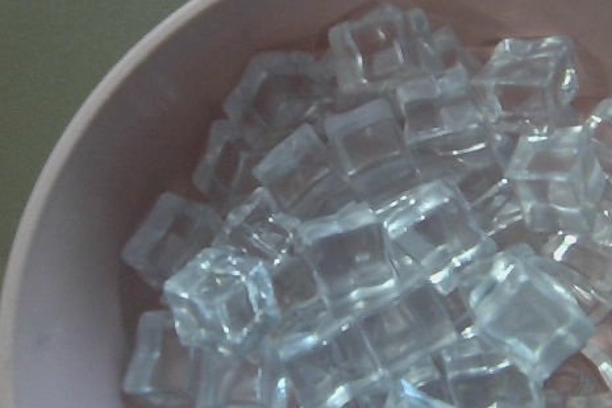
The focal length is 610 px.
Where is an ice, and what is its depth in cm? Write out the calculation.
Pixel: (179, 225)
Opposite edges: (143, 277), (196, 203)
Apparent span = √((196 − 143)² + (277 − 203)²) = 91 px
True span ≈ 2.6 cm
Depth = focal length × true span ÷ apparent span = 610 × 2.6 ÷ 91 = 17.4 cm
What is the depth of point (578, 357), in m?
0.19
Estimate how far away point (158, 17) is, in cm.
22.8
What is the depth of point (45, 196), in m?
0.13
